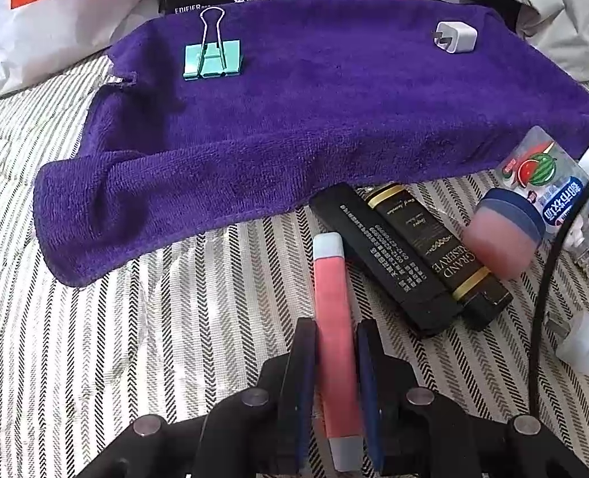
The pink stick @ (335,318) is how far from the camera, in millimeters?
114 millimeters.

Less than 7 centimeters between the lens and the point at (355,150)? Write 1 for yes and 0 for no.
0

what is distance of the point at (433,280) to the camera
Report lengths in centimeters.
12.8 centimeters.

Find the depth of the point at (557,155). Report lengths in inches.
5.4 inches.

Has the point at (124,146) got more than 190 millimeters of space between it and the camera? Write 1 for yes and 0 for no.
0

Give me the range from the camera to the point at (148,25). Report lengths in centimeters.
23.6 centimeters.

